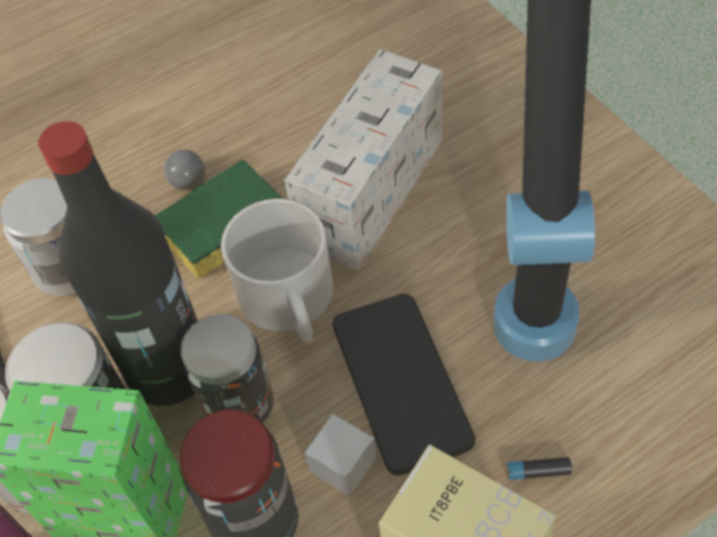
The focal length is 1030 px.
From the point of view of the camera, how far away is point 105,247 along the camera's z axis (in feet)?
2.31

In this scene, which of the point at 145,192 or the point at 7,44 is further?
the point at 7,44

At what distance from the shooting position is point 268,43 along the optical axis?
1.11 m

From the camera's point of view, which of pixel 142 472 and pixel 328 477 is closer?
pixel 142 472

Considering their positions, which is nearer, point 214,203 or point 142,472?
point 142,472

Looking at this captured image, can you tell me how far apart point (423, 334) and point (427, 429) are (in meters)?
0.09

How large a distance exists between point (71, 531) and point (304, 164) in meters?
0.35

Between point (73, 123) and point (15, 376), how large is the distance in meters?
0.22

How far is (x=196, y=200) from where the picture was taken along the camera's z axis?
958 mm

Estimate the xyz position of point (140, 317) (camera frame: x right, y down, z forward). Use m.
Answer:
(-0.160, 0.036, 0.759)

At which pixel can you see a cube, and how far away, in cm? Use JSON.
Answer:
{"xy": [341, 455], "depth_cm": 79.6}

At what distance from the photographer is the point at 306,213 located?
0.89 metres

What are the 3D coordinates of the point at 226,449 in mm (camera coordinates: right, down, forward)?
(-89, 123, 700)

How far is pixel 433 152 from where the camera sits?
100.6cm

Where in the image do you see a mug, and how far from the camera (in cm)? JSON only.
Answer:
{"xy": [278, 254], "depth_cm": 94.9}

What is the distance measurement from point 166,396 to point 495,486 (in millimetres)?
328

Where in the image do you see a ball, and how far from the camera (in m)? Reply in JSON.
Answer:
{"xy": [185, 170], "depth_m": 0.973}

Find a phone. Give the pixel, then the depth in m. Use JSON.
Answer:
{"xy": [401, 382], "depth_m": 0.862}

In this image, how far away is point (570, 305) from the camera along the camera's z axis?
86.2cm

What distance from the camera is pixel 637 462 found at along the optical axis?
0.82 m

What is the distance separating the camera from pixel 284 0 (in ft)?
3.76
